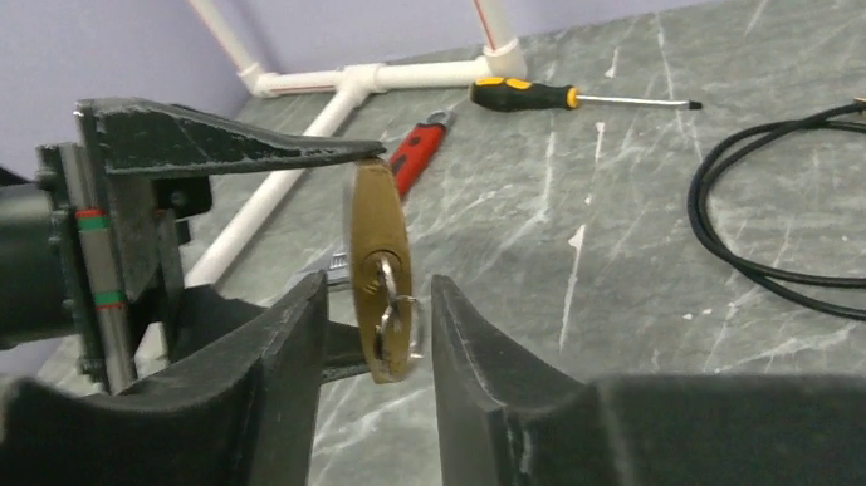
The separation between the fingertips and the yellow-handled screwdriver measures 0.388 meters.
